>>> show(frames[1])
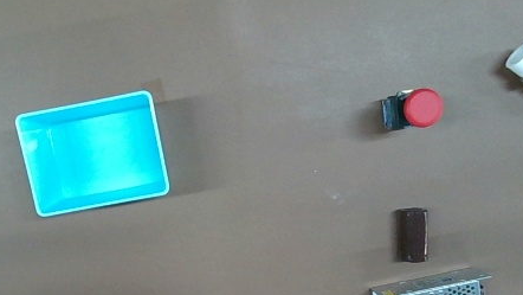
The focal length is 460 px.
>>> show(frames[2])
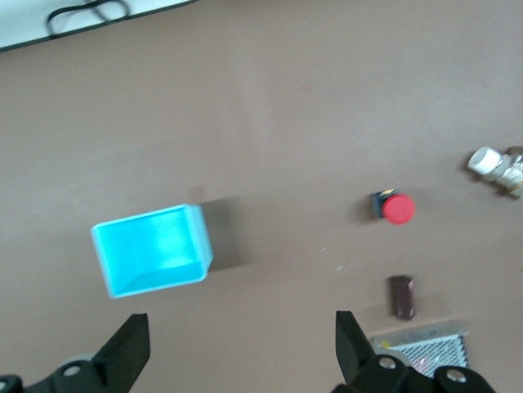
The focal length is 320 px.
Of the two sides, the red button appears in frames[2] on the right.
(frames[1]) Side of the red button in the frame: right.
